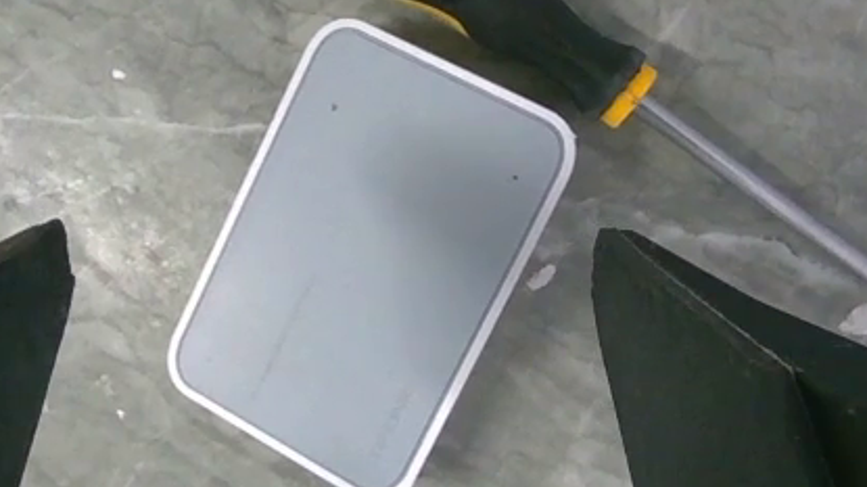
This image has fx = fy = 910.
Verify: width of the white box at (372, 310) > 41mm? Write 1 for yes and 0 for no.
1

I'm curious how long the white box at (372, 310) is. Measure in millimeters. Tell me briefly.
The physical length of the white box at (372, 310) comes to roughly 103mm.

